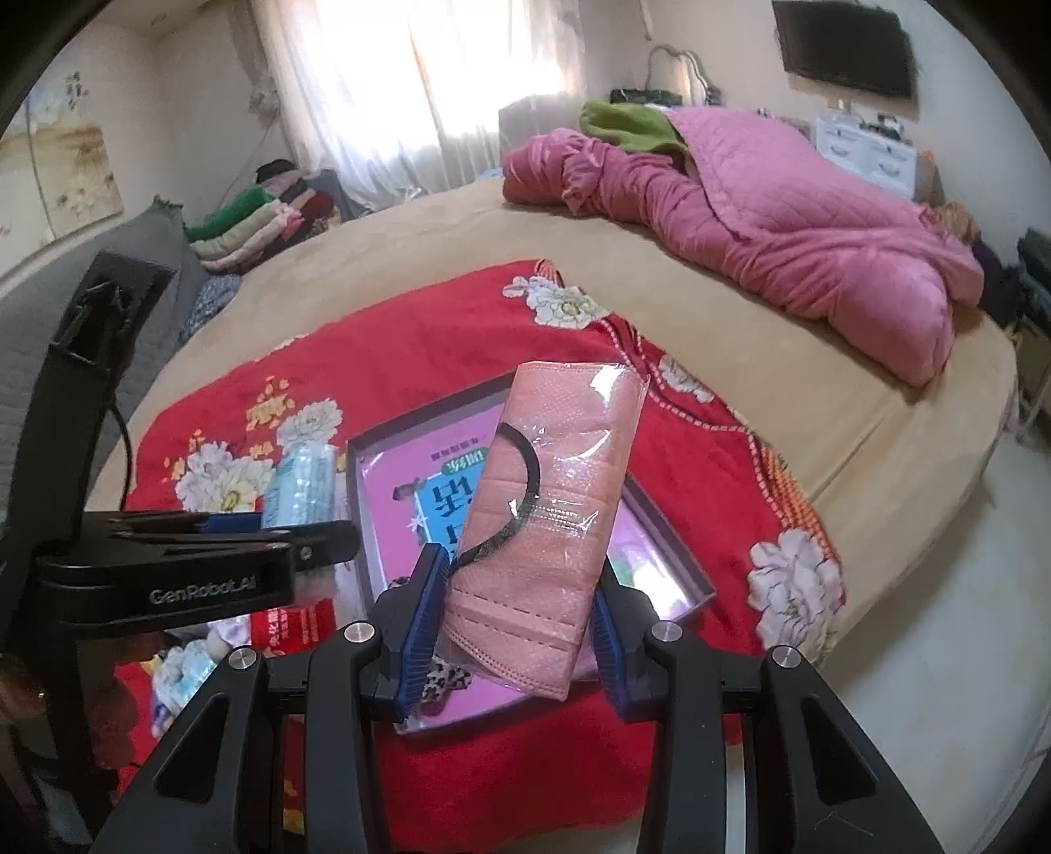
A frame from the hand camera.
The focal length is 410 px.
In camera coordinates, the pink quilt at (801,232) has a depth of 17 inches.
From the pink quilt at (801,232) to the pink face-mask pack at (538,526) it is 25 inches.
